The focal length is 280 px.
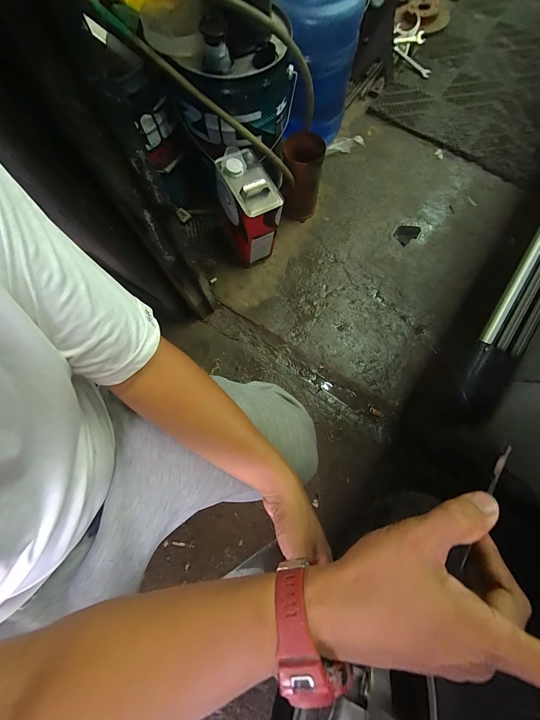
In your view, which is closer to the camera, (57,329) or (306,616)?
(306,616)

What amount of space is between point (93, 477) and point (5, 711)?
20.5 centimetres

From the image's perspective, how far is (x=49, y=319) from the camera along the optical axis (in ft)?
0.778

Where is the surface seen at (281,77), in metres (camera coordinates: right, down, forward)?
(0.028, -0.650, 0.614)

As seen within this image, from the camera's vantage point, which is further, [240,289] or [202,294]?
[240,289]

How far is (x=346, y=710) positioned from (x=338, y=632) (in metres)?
0.330

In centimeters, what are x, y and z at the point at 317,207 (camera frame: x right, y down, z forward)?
(16.3, -51.6, 91.8)

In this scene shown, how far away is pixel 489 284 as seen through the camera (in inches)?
35.00

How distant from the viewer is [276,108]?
650 millimetres

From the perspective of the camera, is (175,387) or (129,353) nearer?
(129,353)

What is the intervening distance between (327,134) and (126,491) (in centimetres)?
114.7

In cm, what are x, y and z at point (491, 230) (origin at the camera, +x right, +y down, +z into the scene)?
(71.9, -41.9, 87.0)

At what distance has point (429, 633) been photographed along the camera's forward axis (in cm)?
17.2

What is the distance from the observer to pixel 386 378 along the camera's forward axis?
79.6 cm

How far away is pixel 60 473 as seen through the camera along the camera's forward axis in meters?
0.304

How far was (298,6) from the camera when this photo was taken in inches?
24.61

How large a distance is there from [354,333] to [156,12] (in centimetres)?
87.1

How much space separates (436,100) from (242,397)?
139.9 centimetres

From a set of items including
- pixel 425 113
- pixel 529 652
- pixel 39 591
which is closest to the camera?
pixel 529 652

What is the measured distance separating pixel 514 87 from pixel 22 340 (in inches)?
70.78

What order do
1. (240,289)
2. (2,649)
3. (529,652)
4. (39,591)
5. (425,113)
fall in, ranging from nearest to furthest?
(529,652)
(2,649)
(39,591)
(240,289)
(425,113)

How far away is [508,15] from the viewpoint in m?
1.085

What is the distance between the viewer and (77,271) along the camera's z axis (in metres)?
0.244
